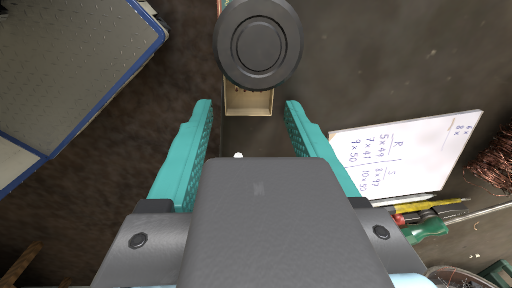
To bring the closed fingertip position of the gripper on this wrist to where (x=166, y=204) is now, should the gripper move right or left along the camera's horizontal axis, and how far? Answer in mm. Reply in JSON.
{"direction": "left", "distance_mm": 26}

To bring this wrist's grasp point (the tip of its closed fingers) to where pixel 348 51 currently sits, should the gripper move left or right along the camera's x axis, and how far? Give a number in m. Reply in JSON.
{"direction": "right", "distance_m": 0.071}

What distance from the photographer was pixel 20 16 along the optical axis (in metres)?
0.604

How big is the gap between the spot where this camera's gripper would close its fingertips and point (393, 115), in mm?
126

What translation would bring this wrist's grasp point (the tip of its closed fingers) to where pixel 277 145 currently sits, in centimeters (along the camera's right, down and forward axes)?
(2.5, 2.9, 2.6)

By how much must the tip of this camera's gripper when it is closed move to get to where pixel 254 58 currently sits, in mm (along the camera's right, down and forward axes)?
(5, -6, -86)

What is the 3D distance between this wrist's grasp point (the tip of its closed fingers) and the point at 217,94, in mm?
813

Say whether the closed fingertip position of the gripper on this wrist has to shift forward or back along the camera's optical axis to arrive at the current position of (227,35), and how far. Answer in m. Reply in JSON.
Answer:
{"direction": "back", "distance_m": 0.091}

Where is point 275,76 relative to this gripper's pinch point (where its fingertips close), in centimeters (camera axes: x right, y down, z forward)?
(1.4, 0.0, -8.2)

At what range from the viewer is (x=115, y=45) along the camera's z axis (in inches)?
26.02

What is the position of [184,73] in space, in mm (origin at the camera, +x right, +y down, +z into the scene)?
(-300, -296, 878)

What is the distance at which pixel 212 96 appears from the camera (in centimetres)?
94.2

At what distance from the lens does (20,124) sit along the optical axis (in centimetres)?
79.3

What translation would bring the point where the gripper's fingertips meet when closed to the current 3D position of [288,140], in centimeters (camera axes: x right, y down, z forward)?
(3.5, 2.4, 2.3)

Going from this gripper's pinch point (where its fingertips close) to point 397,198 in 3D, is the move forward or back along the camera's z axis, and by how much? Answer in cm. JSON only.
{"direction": "forward", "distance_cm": 7.5}

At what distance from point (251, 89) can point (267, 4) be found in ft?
0.099

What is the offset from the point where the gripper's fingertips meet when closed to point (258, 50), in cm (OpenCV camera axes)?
(0.7, -0.8, -8.8)

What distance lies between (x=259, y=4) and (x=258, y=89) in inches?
1.17

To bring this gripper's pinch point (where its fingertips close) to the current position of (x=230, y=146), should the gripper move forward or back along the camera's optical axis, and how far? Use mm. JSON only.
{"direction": "forward", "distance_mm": 23}

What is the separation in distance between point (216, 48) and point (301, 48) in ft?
0.106
